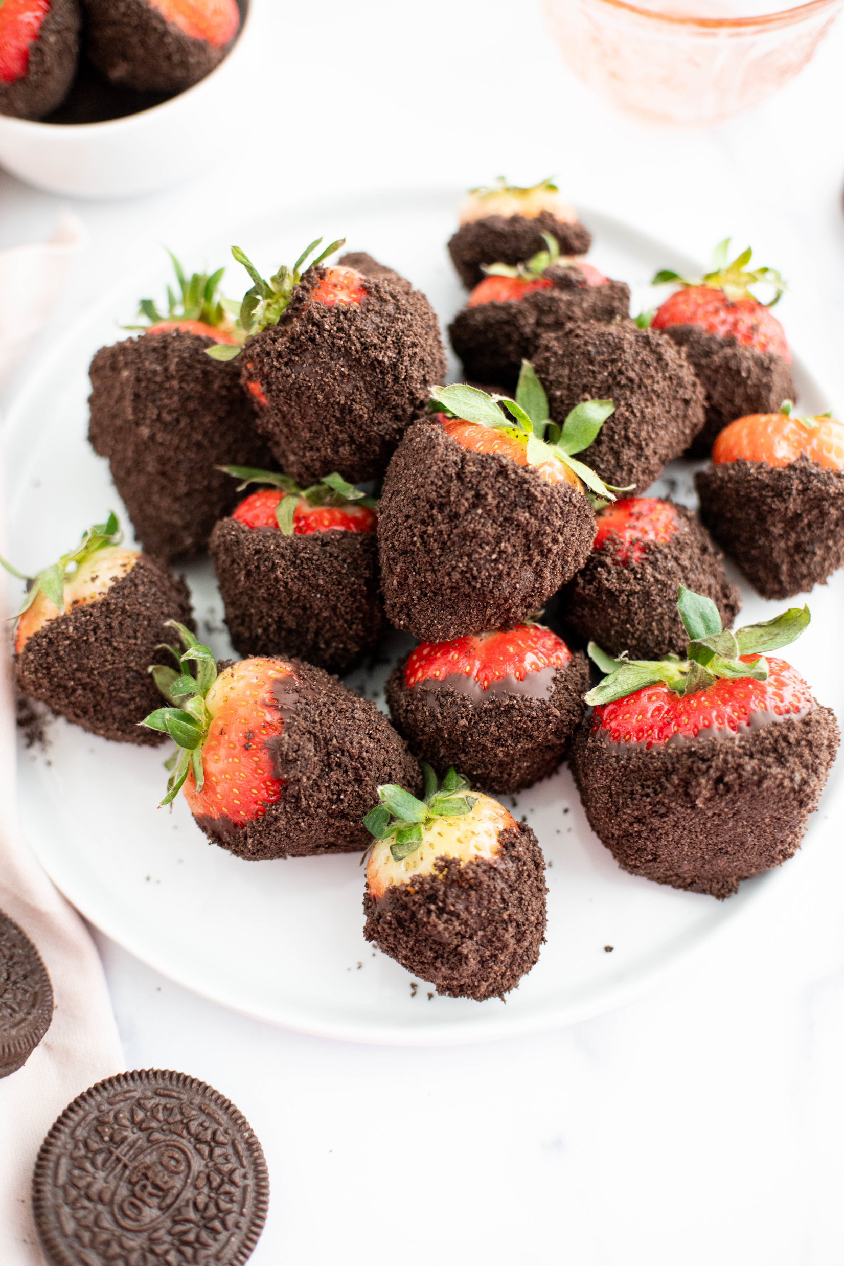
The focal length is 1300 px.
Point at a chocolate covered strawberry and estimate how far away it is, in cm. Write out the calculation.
Location: (175, 419)
Edges: (169, 559), (177, 262)
Apparent size = √((177 - 169)² + (559 - 262)²) = 297 px
Physical size ≈ 6.7 cm
Distance = focal length × physical size / apparent size = 1300 × 6.7 / 297 = 29.3 cm
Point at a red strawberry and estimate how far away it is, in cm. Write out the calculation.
Location: (488, 656)
Edges: (405, 666), (567, 647)
Apparent size = √((567 - 405)² + (666 - 647)²) = 163 px
Physical size ≈ 3.4 cm
Distance = focal length × physical size / apparent size = 1300 × 3.4 / 163 = 27.1 cm
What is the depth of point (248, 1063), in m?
0.293
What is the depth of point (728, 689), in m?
0.260
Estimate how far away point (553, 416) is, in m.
0.282
